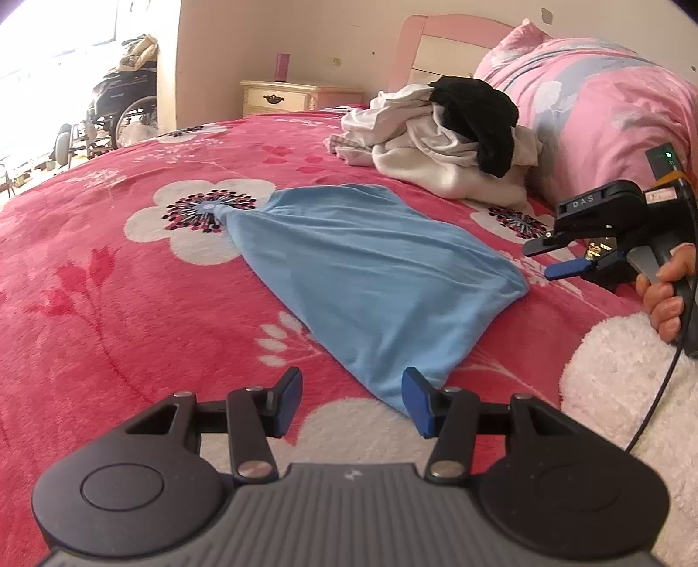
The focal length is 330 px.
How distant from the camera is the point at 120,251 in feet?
0.989

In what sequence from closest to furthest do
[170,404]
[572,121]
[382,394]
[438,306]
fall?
1. [170,404]
2. [382,394]
3. [438,306]
4. [572,121]

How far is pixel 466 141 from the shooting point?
0.514m

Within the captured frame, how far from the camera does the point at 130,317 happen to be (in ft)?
0.773

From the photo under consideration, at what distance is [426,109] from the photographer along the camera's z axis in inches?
21.01

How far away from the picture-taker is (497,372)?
252mm

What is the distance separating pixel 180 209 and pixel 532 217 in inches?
23.90

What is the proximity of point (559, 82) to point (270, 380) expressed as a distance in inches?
32.13

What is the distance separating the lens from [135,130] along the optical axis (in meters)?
1.440

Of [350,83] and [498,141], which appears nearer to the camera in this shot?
[498,141]

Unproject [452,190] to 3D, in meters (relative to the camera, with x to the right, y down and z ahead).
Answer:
(0.170, -0.183, 0.530)

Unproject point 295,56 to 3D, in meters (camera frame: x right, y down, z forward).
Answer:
(-0.357, -1.460, 1.571)

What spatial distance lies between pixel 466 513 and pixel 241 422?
60 millimetres

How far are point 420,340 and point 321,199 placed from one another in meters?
0.228

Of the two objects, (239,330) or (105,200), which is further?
(105,200)

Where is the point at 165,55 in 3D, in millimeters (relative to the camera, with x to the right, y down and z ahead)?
(-1048, -1329, 1197)

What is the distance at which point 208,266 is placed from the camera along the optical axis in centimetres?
30.3

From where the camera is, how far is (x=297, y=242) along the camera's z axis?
31.7 cm

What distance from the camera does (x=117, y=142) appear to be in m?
1.487

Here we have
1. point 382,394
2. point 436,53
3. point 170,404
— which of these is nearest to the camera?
point 170,404

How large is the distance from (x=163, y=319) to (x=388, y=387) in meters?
0.192

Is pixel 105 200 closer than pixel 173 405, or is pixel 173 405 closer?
pixel 173 405

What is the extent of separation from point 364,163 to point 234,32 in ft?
4.992
